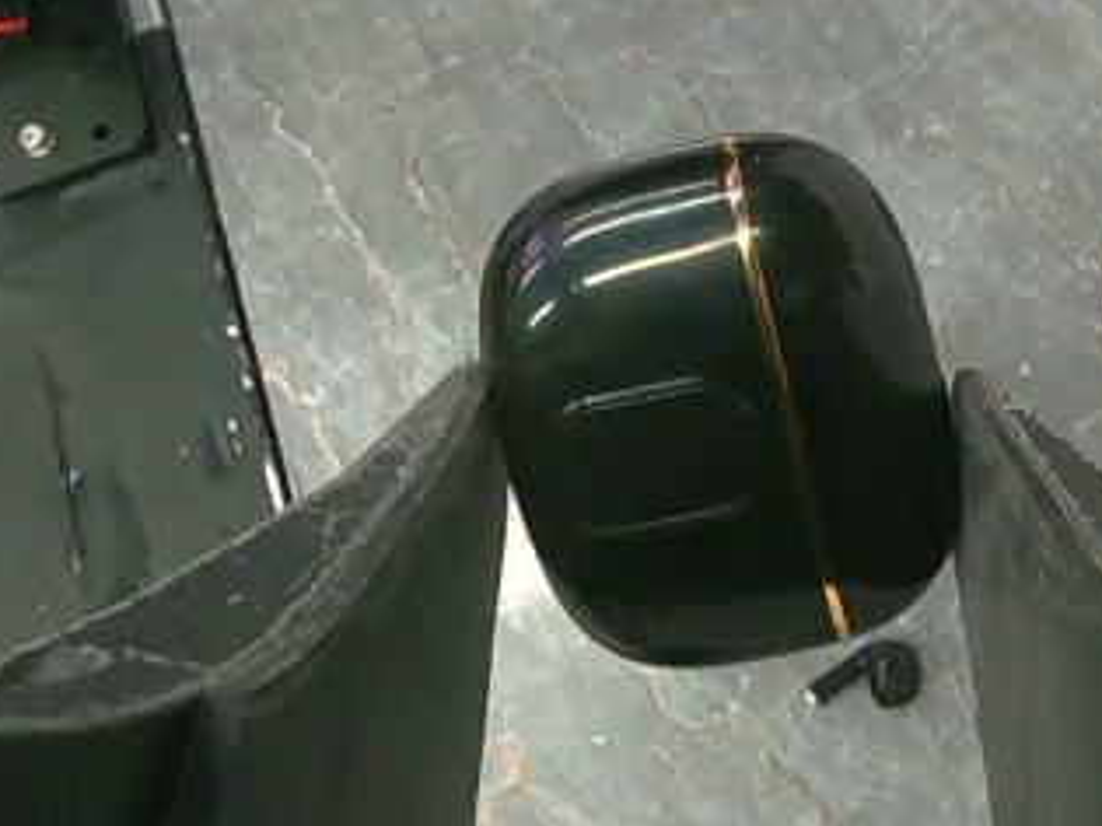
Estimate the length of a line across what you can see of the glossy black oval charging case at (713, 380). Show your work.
Physical span ≈ 5.0 cm
Opposite edges: (655, 157), (783, 648)
Span in the image = sqrt((783 - 655)^2 + (648 - 157)^2) = 507 px
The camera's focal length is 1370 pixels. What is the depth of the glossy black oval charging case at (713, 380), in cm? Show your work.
Distance = focal length * physical span / span in the image = 1370 * 5.0 / 507 = 13.5 cm
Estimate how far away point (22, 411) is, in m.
0.422
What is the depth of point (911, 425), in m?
0.132
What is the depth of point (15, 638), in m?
0.392
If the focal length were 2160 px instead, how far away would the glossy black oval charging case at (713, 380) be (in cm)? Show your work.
Distance = focal length * physical span / span in the image = 2160 * 5.0 / 507 = 21.3 cm
